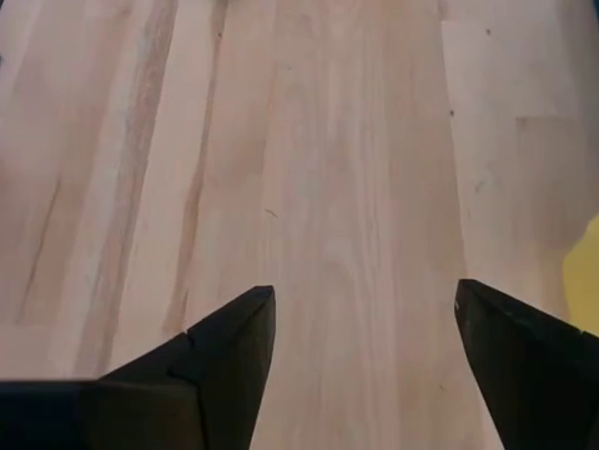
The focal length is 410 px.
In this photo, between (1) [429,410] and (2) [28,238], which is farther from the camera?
(2) [28,238]

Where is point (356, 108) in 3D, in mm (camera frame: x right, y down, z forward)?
(45, -92, 315)

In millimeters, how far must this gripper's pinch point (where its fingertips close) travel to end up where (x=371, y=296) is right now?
158

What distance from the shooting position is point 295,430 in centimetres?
23.9

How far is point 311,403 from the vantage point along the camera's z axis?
9.59 inches

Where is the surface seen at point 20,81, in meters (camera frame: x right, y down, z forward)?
(-0.252, -0.130, 0.380)

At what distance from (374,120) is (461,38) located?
106 mm

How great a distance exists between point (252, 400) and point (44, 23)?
46.0 cm

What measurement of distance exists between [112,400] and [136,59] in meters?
0.388

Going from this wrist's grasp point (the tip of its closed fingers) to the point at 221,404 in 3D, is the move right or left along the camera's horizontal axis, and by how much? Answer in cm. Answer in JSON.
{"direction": "left", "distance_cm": 3.0}

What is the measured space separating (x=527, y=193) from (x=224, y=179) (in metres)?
0.219

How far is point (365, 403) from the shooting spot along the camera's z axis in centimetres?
23.9

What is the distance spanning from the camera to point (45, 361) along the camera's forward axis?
28.0cm

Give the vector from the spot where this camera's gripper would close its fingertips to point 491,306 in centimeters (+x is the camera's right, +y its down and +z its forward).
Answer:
(2.3, -0.2, -2.5)

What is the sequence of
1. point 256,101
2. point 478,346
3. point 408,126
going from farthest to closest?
point 256,101, point 408,126, point 478,346

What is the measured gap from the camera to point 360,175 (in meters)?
0.294

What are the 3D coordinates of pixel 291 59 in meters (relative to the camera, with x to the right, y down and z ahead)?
(-0.006, -0.140, 0.342)

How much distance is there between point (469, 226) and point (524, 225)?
0.036 meters

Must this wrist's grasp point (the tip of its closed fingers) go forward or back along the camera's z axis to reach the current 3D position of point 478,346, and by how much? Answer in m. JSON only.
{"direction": "back", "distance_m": 0.019}

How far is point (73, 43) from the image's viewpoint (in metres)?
0.388

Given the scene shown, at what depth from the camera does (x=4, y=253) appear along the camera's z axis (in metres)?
0.316

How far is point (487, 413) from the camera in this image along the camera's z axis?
0.226 m

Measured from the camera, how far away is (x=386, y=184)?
28.7 cm

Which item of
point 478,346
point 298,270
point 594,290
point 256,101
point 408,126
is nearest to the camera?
point 478,346

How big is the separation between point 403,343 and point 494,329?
17.5cm

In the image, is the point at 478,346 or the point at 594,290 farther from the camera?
the point at 594,290

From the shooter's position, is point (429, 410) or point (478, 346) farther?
point (429, 410)
